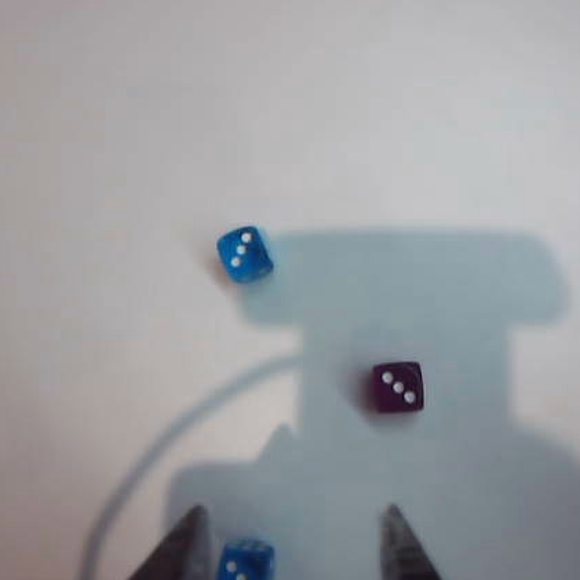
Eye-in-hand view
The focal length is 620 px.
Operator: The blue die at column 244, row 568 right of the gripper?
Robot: no
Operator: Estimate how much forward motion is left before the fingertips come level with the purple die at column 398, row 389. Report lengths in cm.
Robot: Approximately 5.1 cm.
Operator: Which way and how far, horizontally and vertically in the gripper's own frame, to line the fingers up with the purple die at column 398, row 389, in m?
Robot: Move the gripper 0.018 m to the right and 0.024 m down.
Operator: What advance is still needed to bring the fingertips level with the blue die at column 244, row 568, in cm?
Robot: Around 2.3 cm to go.
